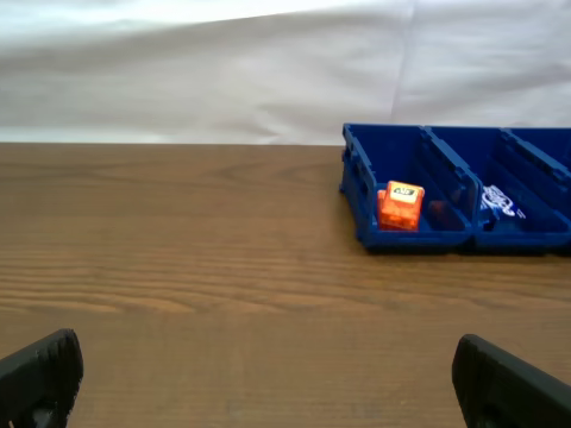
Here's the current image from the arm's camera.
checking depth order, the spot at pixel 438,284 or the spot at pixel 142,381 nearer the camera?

spot at pixel 142,381

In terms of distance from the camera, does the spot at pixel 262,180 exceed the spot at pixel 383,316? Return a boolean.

True

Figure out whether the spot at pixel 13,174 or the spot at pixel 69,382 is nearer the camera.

spot at pixel 69,382

